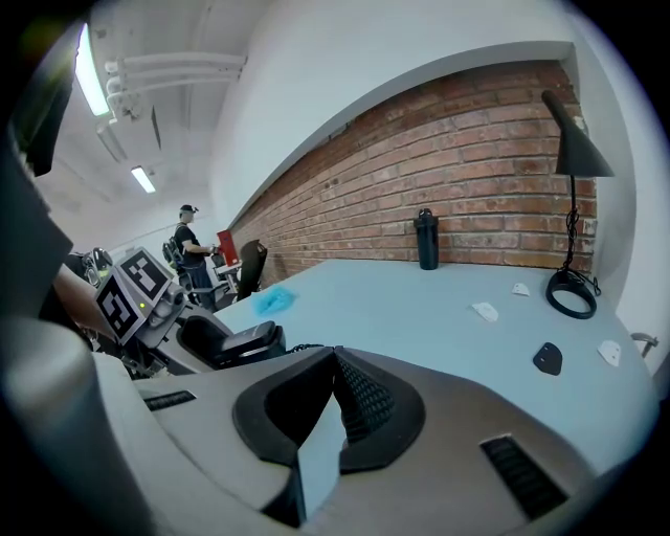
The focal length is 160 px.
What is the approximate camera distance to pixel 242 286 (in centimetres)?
124.9

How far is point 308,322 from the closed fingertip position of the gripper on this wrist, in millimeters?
313

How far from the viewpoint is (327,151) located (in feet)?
2.401

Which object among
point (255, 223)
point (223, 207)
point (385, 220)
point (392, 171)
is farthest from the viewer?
point (223, 207)

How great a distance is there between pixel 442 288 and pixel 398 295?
0.128m

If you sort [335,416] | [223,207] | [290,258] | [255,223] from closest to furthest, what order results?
[335,416]
[290,258]
[255,223]
[223,207]

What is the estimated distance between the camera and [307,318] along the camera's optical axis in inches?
16.60

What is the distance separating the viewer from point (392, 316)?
34.4 cm

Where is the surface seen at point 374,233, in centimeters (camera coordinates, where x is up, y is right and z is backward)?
(16.8, 19.0, -73.6)

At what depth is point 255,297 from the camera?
553mm

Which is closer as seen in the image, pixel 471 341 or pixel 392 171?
pixel 471 341

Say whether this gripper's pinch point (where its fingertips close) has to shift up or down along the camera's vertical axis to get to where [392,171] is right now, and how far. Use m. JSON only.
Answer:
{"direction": "up", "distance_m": 0.449}

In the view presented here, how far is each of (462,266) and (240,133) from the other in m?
2.003

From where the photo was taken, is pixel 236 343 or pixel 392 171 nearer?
pixel 236 343

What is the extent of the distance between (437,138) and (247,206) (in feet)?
6.302

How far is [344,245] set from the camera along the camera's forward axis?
0.899 metres

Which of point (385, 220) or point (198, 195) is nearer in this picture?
point (385, 220)

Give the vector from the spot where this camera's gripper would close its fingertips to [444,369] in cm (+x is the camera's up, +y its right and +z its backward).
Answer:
(-9.9, 17.3, -8.1)

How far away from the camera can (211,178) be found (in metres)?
2.740

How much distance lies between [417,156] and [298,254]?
108.1cm

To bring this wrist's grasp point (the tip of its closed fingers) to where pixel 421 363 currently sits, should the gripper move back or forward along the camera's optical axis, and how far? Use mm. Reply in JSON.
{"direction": "forward", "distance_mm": 105}

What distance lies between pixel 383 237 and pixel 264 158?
1015 mm

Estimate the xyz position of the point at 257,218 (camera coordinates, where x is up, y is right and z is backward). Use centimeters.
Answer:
(60.9, -93.1, -173.9)

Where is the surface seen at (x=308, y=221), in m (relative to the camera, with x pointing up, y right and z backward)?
(0.331, -0.183, -1.065)

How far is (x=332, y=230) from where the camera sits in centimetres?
93.0

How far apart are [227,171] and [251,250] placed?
1.419 meters

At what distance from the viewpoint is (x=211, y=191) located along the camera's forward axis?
120.76 inches
